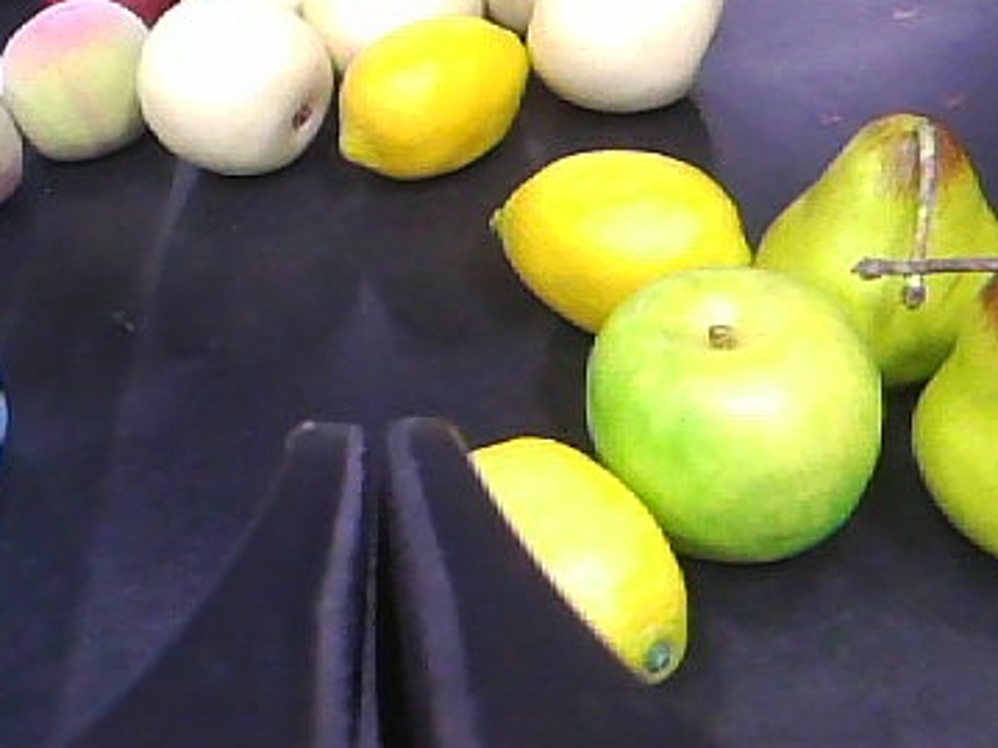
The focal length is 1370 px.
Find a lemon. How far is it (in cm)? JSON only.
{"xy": [587, 532], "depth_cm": 35.3}
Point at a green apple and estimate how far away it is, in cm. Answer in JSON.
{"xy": [732, 379], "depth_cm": 36.4}
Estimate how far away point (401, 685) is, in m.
0.092
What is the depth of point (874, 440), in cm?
36.9
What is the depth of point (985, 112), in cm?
54.8
